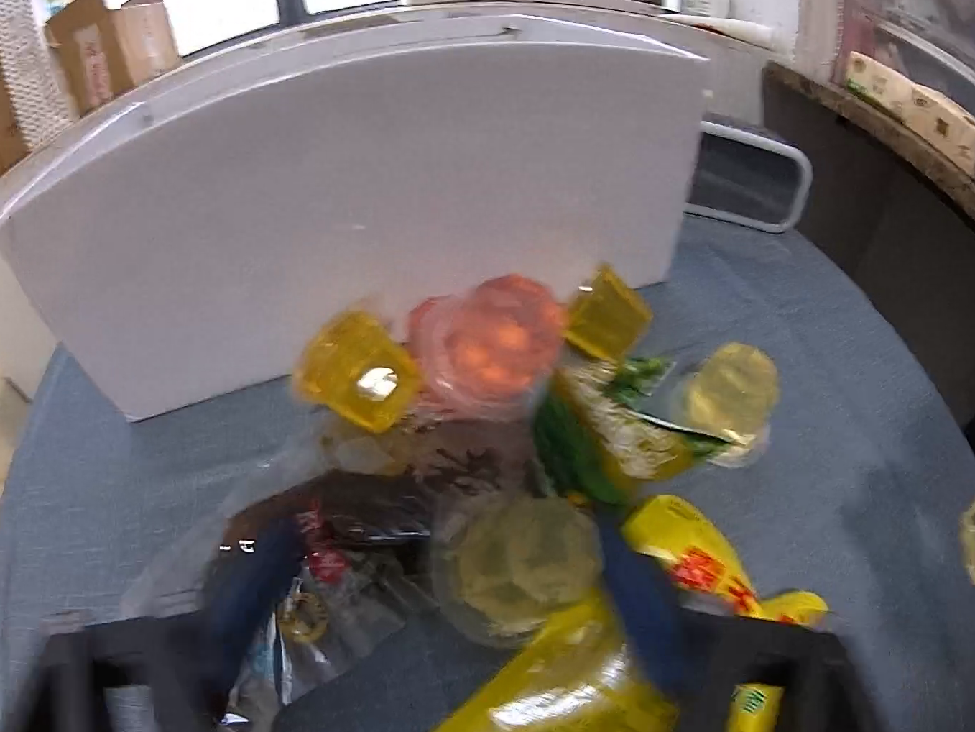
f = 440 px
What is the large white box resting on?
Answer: A blue-grey cloth-covered table
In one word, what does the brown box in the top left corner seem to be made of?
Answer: Cardboard
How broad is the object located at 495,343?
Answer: That'd be about 4.8cm.
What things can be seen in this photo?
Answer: A big white box, yellow, pale and reddish jelly-like cups, yellow and green packets, clear plastic wrappers and dark gripper fingers on a blue-grey cloth.
